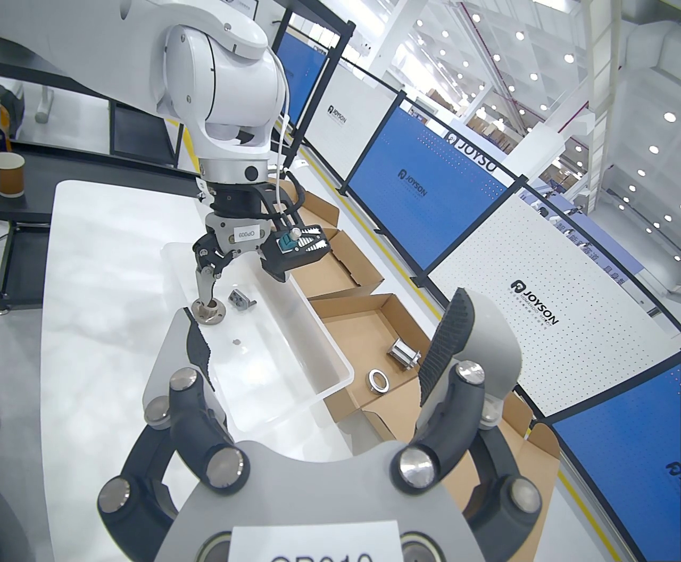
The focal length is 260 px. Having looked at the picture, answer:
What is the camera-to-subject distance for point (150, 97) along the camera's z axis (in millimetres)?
230

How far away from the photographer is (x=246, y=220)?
28.0cm

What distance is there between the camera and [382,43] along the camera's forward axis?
3169 mm

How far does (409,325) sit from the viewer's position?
2.126 ft

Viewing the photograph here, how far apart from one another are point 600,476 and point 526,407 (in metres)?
0.509

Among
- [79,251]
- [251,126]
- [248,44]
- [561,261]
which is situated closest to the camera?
[248,44]

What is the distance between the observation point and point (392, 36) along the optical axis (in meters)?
3.160

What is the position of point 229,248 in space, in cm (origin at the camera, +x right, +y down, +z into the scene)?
(-12.3, -3.8, 29.6)

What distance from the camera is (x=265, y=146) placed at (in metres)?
0.264

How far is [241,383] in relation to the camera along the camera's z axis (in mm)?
370

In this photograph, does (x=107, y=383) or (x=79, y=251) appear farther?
(x=79, y=251)

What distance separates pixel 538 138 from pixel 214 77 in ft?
11.902

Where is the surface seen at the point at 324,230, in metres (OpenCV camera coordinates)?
(-0.031, -0.143, 0.724)

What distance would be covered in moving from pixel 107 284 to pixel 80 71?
0.272 metres

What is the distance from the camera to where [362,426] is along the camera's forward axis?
1.245 ft

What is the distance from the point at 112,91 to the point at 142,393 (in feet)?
1.083

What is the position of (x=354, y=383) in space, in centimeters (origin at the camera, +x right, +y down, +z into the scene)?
(3.5, 19.0, 47.4)

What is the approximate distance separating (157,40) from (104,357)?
13.67 inches

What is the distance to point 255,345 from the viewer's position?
42.1 centimetres

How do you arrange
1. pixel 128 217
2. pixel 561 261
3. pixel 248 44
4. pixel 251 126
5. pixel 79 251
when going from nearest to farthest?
1. pixel 248 44
2. pixel 251 126
3. pixel 79 251
4. pixel 128 217
5. pixel 561 261

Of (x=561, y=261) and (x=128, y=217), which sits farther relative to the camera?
(x=561, y=261)

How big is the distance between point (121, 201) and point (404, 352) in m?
0.655

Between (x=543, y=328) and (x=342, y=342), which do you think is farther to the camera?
(x=543, y=328)
